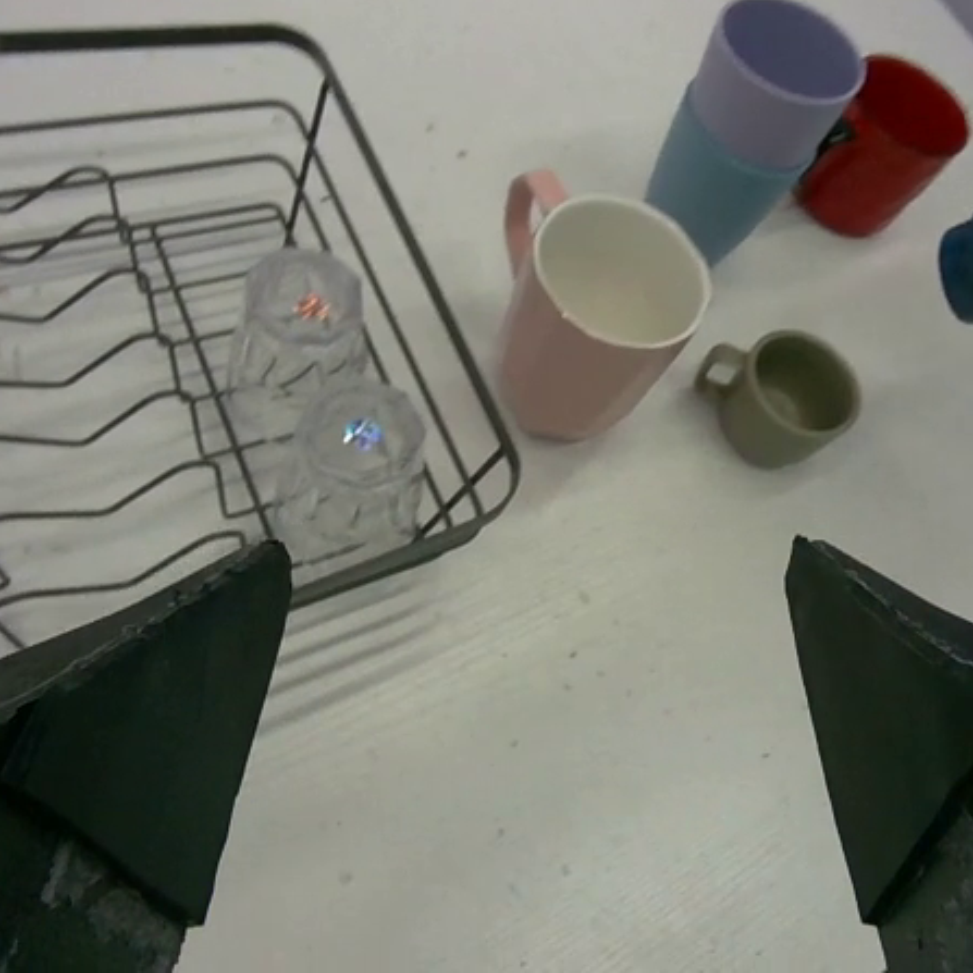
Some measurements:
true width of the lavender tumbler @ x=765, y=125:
7.2 centimeters.
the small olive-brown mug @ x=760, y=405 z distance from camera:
44.2 centimeters.
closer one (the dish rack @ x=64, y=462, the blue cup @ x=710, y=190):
The dish rack.
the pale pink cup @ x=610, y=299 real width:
8.6 centimeters.
